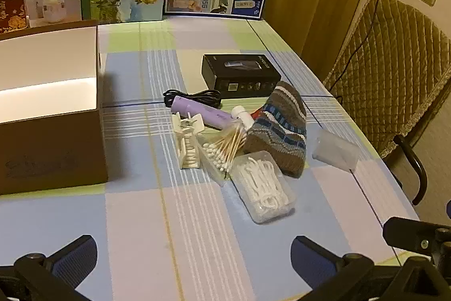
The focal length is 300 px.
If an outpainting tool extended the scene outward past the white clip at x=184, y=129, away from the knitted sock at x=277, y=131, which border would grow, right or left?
left
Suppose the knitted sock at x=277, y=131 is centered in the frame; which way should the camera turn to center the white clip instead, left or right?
left
